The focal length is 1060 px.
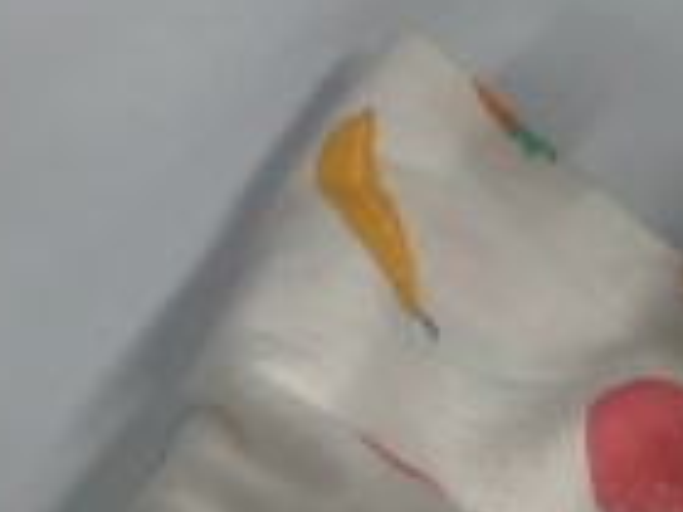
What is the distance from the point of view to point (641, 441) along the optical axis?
17.1 centimetres

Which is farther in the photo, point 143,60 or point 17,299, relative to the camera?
point 143,60

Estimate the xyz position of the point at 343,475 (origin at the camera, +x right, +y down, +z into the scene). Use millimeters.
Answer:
(0, 26, 124)

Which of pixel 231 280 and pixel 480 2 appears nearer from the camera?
pixel 231 280

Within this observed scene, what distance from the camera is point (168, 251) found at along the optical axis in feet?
0.559

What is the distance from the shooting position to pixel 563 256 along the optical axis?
0.675ft

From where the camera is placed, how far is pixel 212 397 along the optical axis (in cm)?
13.4

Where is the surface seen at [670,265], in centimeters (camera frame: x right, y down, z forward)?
(6.5, 0.2, 21.6)

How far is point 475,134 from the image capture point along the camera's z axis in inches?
8.27

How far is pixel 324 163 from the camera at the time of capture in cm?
18.2

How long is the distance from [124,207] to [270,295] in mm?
35

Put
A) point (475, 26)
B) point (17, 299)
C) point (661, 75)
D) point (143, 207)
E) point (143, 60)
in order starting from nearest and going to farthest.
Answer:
point (17, 299) < point (143, 207) < point (143, 60) < point (475, 26) < point (661, 75)

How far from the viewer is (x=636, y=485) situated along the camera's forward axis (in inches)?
6.54

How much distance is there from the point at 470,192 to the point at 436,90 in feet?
0.075

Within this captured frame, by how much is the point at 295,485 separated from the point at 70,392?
0.134 ft

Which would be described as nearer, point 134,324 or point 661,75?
point 134,324

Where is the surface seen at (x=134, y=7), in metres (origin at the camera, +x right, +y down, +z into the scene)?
(-0.041, -0.048, 0.204)

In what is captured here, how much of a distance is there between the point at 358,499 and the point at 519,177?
0.105m

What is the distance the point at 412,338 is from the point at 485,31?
4.76 inches

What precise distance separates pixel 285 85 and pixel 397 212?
0.156 feet

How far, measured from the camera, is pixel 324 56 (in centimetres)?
22.6

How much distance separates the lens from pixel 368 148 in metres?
0.188

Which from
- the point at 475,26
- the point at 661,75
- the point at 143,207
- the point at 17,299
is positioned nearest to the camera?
the point at 17,299
